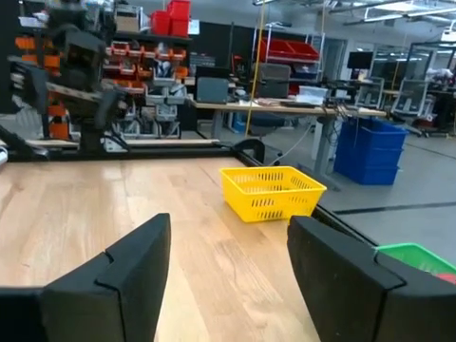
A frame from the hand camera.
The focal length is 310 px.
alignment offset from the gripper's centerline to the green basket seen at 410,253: Right 9 inches, down 6 inches.
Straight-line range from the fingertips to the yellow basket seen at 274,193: 15 inches.
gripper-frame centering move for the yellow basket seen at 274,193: Right 4 inches, down 5 inches.
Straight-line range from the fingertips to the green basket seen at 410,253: 13 inches.
